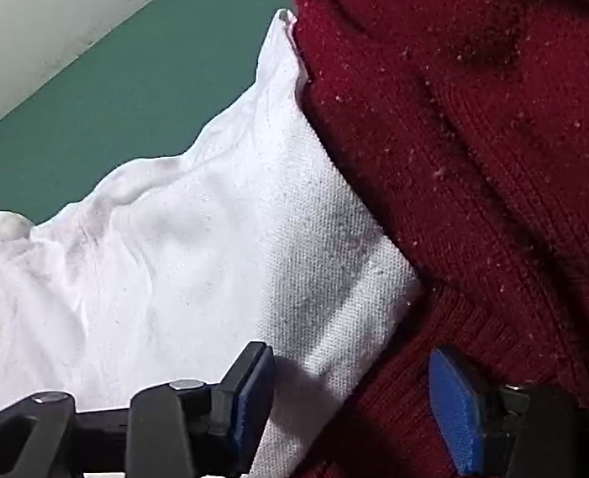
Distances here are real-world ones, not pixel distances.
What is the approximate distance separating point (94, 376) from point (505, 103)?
0.587ft

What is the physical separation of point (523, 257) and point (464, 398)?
51mm

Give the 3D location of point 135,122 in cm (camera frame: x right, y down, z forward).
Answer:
(-9.4, -6.8, 35.9)

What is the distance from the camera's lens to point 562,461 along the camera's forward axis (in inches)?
2.84

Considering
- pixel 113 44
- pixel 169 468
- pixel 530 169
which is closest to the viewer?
pixel 169 468

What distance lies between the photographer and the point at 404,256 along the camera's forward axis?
170mm

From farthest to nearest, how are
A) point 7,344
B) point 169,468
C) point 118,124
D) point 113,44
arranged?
point 113,44 > point 118,124 > point 7,344 > point 169,468

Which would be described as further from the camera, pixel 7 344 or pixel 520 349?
pixel 7 344

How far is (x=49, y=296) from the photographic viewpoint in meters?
0.28

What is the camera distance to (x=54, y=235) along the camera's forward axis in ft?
1.02

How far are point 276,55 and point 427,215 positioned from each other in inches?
3.76

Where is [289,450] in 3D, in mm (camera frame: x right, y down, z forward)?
(-2, 58, 165)

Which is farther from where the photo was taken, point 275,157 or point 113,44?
point 113,44

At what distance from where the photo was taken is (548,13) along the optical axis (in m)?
0.13

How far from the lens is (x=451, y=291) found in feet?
0.55

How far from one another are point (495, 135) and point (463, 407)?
0.07 m

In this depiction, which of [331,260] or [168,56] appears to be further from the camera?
[168,56]

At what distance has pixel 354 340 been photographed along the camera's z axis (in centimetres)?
16.6

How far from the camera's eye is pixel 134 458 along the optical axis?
0.08m

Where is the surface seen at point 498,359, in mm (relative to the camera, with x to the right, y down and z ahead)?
(52, 32, 154)

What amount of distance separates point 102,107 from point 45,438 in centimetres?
34.9

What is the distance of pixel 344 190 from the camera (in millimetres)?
167
